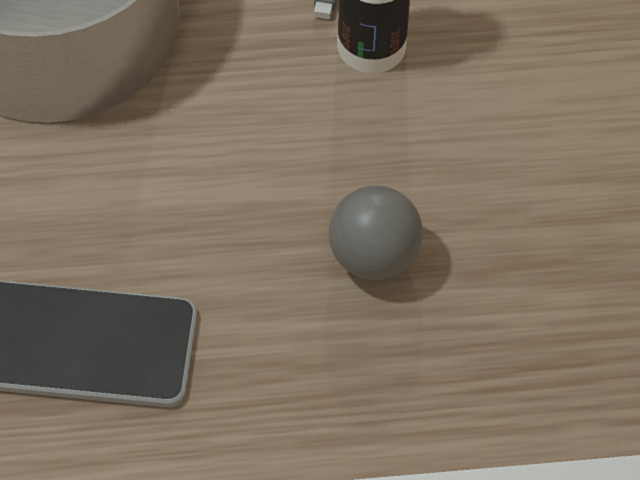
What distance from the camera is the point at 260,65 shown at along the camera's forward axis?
140.9 centimetres

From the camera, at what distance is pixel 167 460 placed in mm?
1266

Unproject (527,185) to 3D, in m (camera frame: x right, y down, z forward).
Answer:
(0.129, -0.034, 1.366)

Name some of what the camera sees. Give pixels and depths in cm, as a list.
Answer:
- ball (375, 232): 128.5 cm

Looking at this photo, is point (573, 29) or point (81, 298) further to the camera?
point (573, 29)

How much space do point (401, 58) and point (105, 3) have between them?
0.196 meters

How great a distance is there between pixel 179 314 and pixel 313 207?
114mm

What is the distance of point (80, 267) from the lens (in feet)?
4.365

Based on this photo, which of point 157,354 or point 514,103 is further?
point 514,103

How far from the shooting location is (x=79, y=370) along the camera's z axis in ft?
4.217

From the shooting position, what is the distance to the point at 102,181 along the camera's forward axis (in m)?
1.362

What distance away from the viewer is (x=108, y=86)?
53.79 inches

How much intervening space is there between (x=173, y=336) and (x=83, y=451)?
0.087 metres

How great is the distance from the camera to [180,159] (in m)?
1.371

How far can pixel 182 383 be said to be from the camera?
4.207 feet

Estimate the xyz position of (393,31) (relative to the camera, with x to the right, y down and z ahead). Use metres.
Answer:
(0.046, -0.131, 1.374)

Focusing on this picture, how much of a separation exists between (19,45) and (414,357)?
0.983 ft
